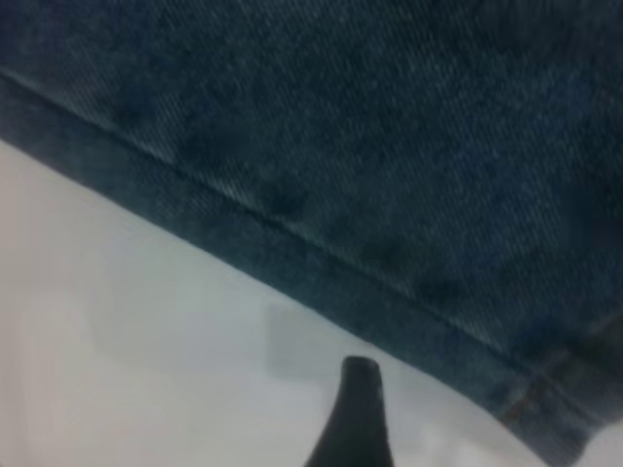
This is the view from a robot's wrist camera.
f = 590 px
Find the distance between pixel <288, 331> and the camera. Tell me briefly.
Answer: Pixel <288, 331> appears at a camera distance of 153 mm.
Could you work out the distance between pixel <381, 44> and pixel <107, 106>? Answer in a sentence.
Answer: The actual distance between pixel <381, 44> and pixel <107, 106> is close to 62 mm.
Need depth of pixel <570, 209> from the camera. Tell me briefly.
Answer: By my estimate, pixel <570, 209> is 126 mm from the camera.
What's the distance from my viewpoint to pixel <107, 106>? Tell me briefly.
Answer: The depth of pixel <107, 106> is 134 mm.
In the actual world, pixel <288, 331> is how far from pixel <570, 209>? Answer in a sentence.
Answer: The vector from pixel <288, 331> to pixel <570, 209> has a length of 73 mm.
